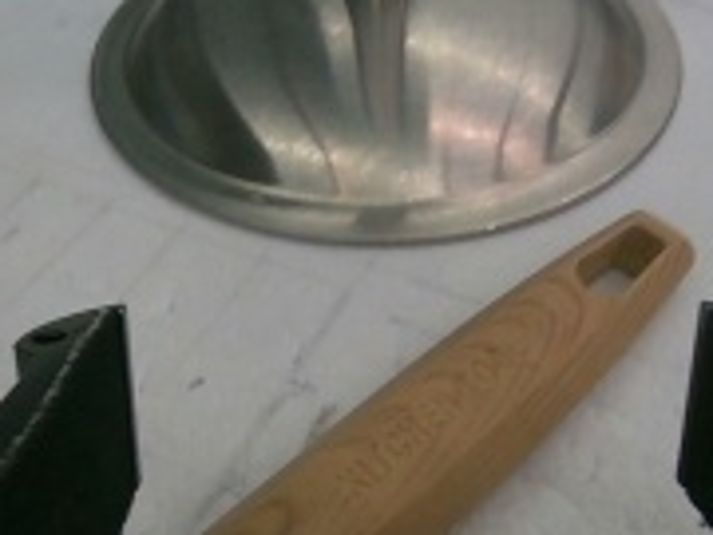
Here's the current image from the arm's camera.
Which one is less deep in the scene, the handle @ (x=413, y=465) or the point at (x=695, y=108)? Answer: the handle @ (x=413, y=465)
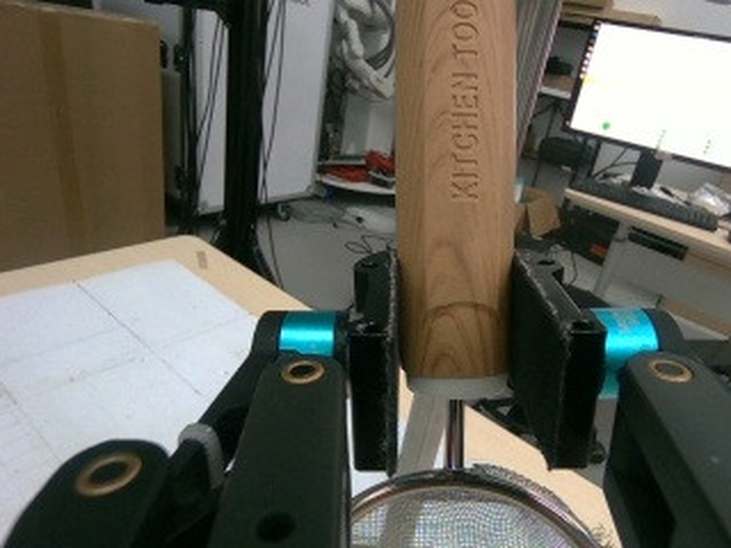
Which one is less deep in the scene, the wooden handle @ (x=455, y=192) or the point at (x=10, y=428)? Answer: the wooden handle @ (x=455, y=192)
